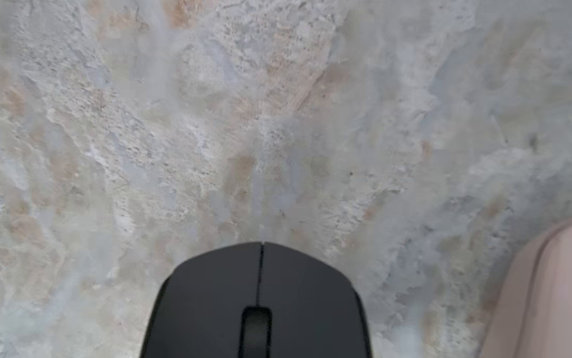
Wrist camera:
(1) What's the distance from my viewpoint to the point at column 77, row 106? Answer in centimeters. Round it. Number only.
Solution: 14
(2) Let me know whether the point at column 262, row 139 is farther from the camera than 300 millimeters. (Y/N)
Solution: N
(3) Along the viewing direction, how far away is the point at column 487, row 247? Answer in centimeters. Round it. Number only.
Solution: 13
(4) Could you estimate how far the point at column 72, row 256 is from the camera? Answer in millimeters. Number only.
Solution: 143
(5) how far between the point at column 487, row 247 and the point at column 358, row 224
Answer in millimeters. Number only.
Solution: 45
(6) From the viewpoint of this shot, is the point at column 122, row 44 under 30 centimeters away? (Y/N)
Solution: Y
